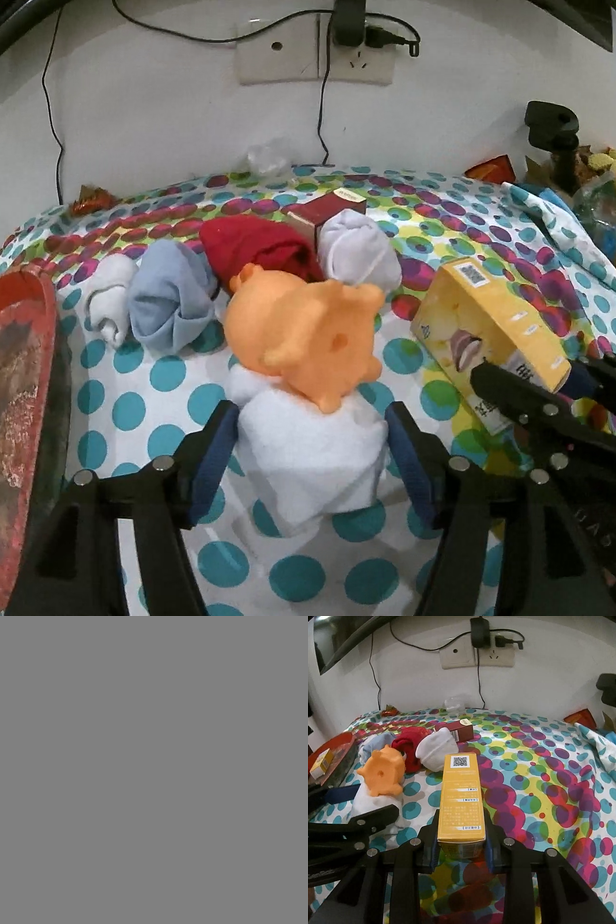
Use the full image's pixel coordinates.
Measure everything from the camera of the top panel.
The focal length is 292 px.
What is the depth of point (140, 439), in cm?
11.9
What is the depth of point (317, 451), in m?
0.088
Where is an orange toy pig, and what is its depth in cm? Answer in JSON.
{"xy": [311, 332], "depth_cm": 8.8}
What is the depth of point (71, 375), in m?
0.137
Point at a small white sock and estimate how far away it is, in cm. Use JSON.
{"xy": [110, 299], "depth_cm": 13.7}
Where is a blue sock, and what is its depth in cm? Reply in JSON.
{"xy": [169, 304], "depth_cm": 12.3}
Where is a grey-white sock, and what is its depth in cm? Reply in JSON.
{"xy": [358, 251], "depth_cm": 13.7}
